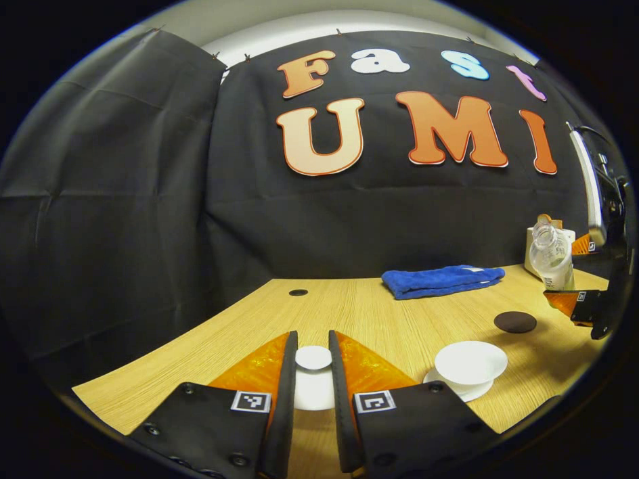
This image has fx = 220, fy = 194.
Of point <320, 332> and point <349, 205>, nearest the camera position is point <320, 332>.
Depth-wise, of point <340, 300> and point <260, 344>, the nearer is point <260, 344>.
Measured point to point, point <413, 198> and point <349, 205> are 20.9cm apart.
